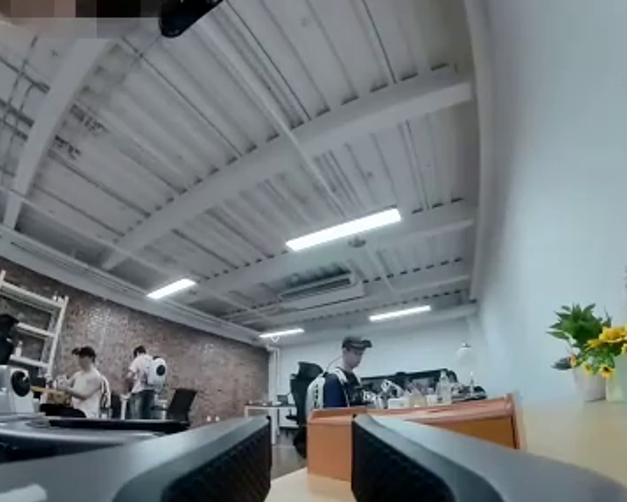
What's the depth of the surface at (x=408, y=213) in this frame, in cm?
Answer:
I'd estimate 335.9 centimetres.
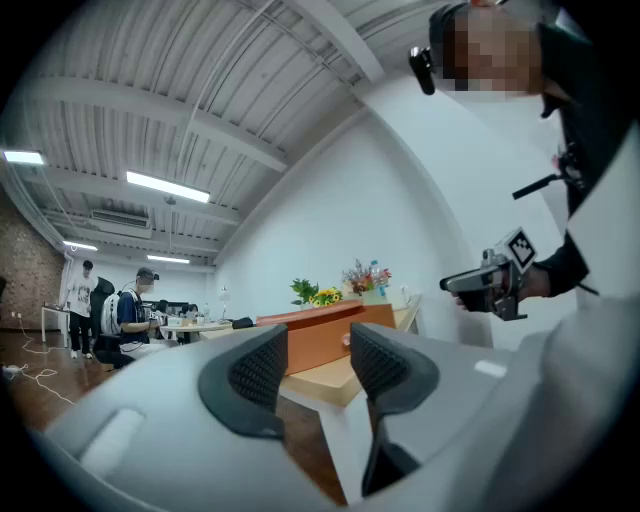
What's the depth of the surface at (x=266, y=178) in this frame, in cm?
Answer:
I'd estimate 238.3 centimetres.
